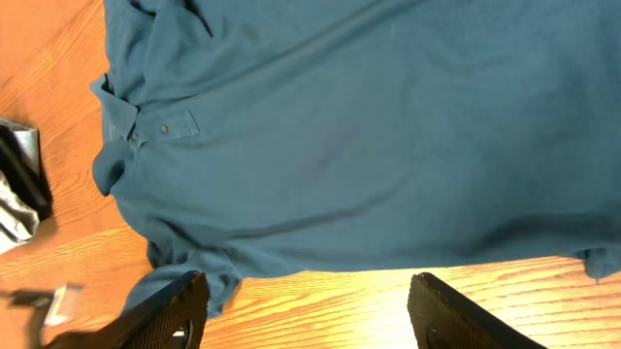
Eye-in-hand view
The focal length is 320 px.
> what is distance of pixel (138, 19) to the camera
~42.3 cm
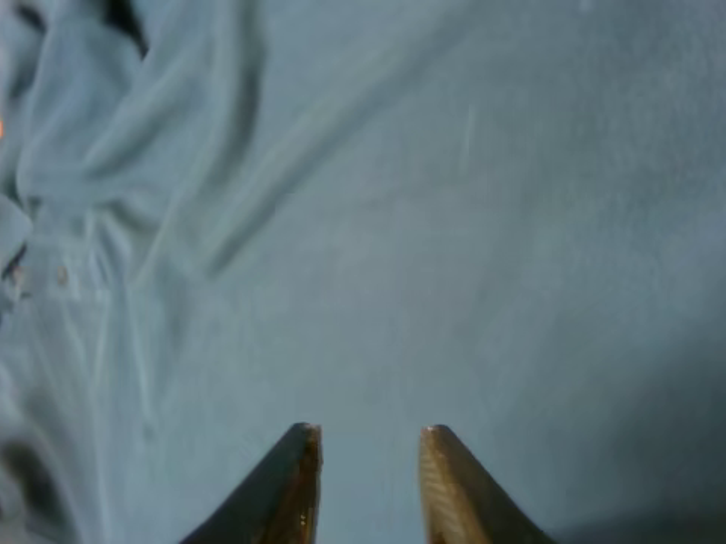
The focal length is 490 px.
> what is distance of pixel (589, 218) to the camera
~17.7 cm
